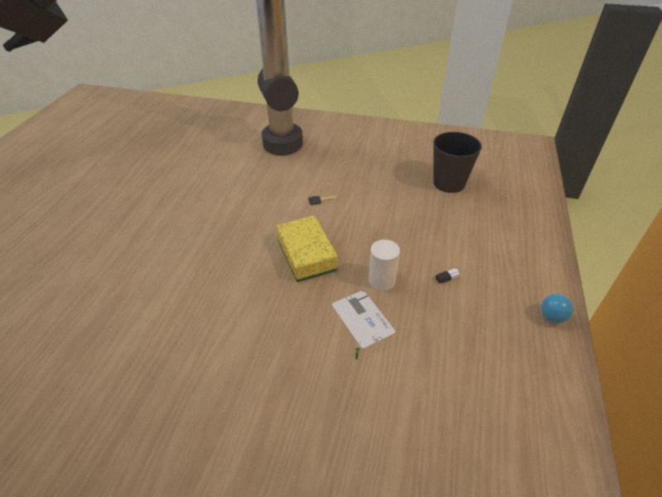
How far back from the lens is point (10,427)? Tell me briefly.
Answer: From the lens, point (10,427) is about 20.9 in away.
Estimate the distance from the camera to the card at (363,319). Use a full sentence.
Answer: Looking through the camera, the card at (363,319) is about 25.0 in away.
How much distance lies between the ball at (557,308) and the card at (363,319), point to point? Use a full sentence.
Answer: The Euclidean distance from the ball at (557,308) to the card at (363,319) measures 10.1 in.
Using depth, how far is the cup at (451,166) from the sponge at (306,248)? Use a full sentence.
Answer: The 3D distance between the cup at (451,166) and the sponge at (306,248) comes to 11.9 in.
Give the 3D distance separating point (403,340) and point (46,1). Tell me briefly.
Answer: The estimated distance from point (46,1) to point (403,340) is 27.1 in.
Which is the more faraway one, the ball at (557,308) or the cup at (451,166)? Use a full sentence.
Answer: Seen from the camera, of the ball at (557,308) and the cup at (451,166) the further one is the cup.
Estimate the true distance between point (633,41) and point (444,187). Use a full sentence.
Answer: A string stretched from point (633,41) to point (444,187) would measure 58.4 in.
Now find how far point (304,191) is from point (10,427). Use a full sentence.
Answer: The actual distance between point (10,427) and point (304,191) is close to 21.6 in.
